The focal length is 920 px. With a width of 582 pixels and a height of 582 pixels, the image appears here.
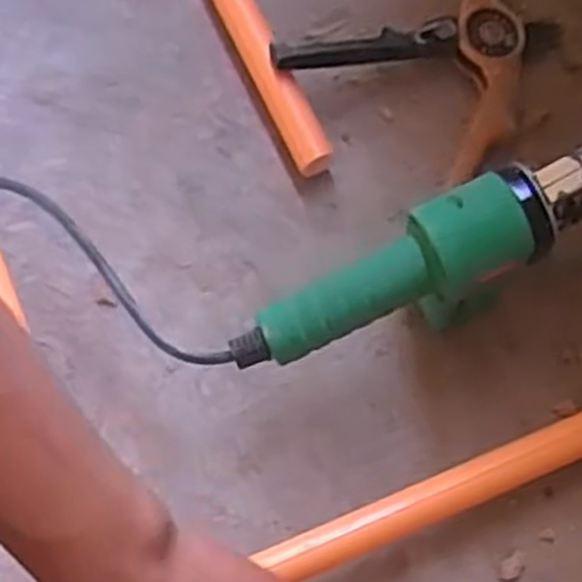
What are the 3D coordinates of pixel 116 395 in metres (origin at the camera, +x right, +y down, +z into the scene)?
(-0.113, 0.068, 0.587)

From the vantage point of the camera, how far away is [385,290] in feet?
1.669

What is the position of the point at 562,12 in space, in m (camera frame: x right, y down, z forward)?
(0.191, -0.192, 0.676)

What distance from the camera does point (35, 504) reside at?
0.344 m

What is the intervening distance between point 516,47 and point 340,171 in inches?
5.73

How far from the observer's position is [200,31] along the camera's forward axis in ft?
2.200

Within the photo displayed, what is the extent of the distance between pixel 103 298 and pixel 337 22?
0.257m

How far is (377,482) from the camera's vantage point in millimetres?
570

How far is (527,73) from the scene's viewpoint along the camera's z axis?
2.173 ft

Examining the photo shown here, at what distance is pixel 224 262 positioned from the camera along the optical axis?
617mm

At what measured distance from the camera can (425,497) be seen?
1.709 feet

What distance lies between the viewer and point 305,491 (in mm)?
567

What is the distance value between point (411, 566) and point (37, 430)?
296mm

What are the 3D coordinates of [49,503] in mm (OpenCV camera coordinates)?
(-93, 82, 346)

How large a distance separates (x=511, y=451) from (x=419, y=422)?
6.9cm

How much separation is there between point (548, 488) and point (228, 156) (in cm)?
30.5

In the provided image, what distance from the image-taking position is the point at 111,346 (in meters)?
0.595
